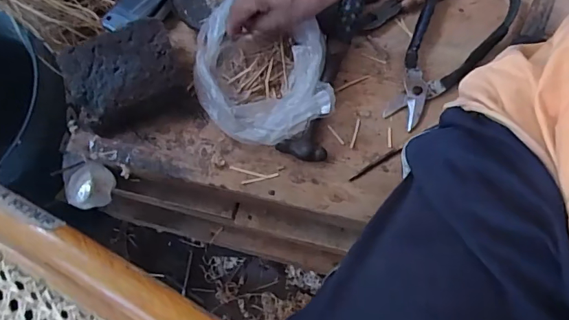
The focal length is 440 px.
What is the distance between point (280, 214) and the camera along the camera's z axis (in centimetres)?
53.1

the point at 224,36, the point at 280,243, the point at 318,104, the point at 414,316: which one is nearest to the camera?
the point at 414,316

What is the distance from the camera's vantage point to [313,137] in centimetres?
48.7

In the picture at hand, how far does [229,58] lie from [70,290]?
0.32 metres

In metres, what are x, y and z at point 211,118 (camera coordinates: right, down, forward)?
(-0.082, -0.047, 0.493)

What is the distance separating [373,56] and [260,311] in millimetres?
450

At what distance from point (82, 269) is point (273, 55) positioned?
0.32m

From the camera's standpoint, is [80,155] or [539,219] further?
[80,155]

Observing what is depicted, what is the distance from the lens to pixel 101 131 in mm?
492

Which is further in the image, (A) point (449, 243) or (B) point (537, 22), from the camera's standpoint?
(B) point (537, 22)

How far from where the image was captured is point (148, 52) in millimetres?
475

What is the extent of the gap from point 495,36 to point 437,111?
0.349 ft

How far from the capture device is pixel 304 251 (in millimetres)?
565

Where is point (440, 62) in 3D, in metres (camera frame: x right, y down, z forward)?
(0.179, -0.112, 0.506)

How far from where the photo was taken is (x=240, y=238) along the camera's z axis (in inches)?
22.97

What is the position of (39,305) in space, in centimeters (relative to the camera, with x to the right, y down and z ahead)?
(-15.8, 9.4, 28.6)

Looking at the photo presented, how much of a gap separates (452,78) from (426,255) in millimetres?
262

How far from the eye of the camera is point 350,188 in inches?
18.39

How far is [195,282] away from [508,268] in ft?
1.88

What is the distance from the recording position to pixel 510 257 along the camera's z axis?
0.29 metres

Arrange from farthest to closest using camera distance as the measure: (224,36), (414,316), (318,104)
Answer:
(224,36) > (318,104) > (414,316)

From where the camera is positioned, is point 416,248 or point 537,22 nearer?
point 416,248

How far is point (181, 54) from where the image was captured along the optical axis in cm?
53.0
